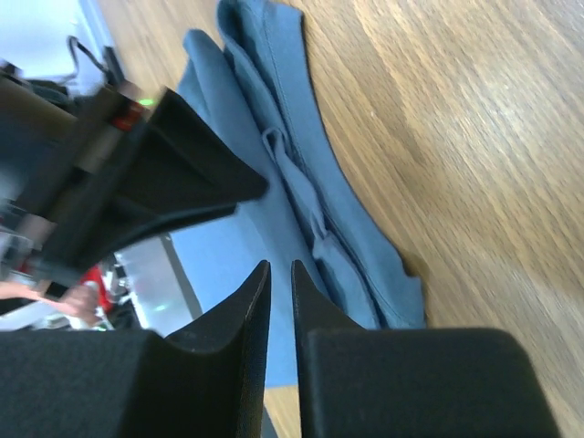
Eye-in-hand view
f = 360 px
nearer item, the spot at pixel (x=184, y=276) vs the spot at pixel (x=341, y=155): The spot at pixel (x=341, y=155)
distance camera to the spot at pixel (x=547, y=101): 12.0 centimetres
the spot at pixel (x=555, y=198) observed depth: 12.5 centimetres
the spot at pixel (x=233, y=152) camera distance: 20.8 centimetres
